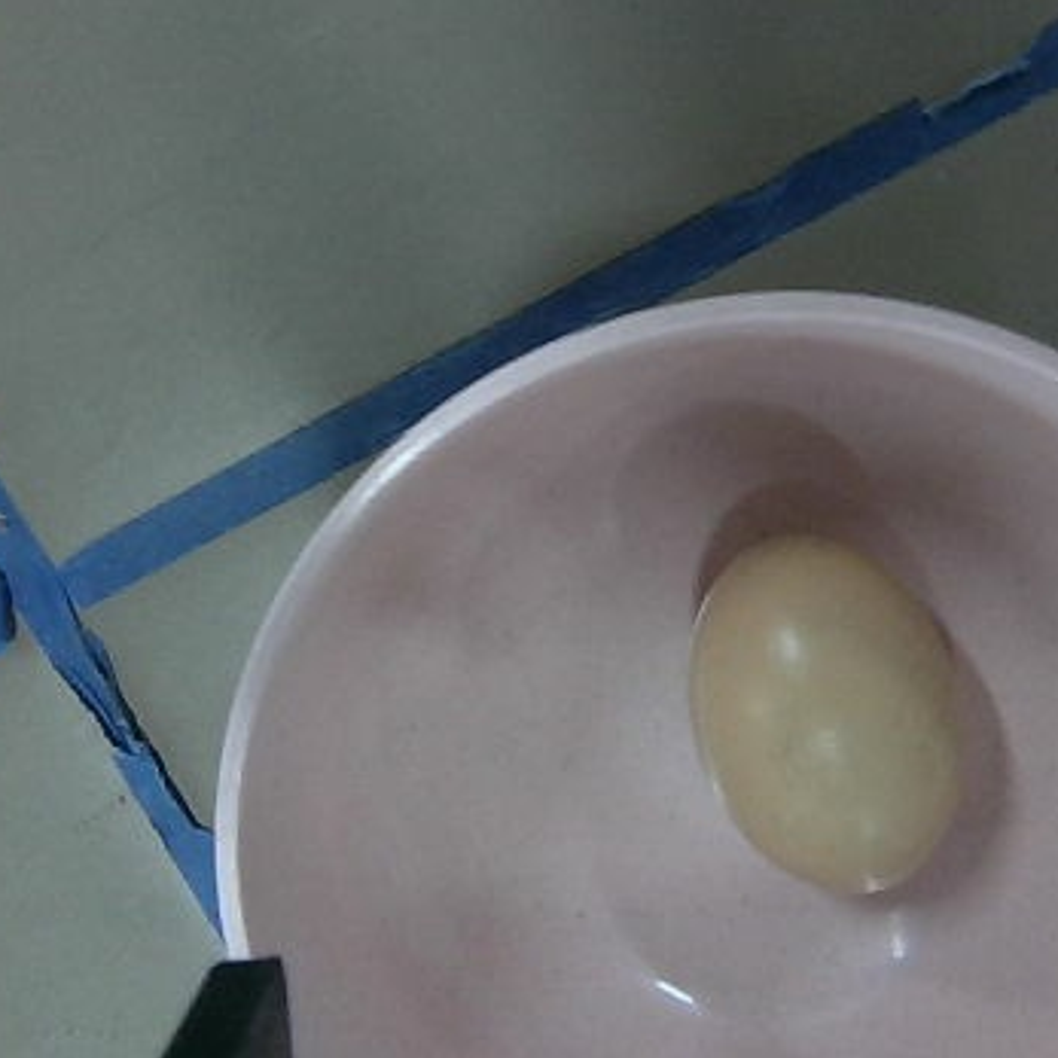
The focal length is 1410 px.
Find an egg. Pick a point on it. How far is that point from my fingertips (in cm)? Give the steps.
Where the fingertips would meet: pixel (709, 990), depth: about 16.0 cm
Egg: pixel (824, 730), depth: about 21.2 cm
Forward = object depth - fingertip depth = 21.2 - 16.0 = 5.2 cm
Right of the fingertips: about 2.1 cm
Down from the fingertips: about -2.0 cm
Distance = sqrt(forward^2 + right^2 + down^2) = sqrt(5.2^2 + 2.1^2 + (-2.0)^2) = 6.0 cm
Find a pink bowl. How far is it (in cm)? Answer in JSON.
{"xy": [568, 998], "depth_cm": 23.6}
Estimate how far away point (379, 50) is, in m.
0.233
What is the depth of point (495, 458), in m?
0.201
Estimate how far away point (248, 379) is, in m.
0.242
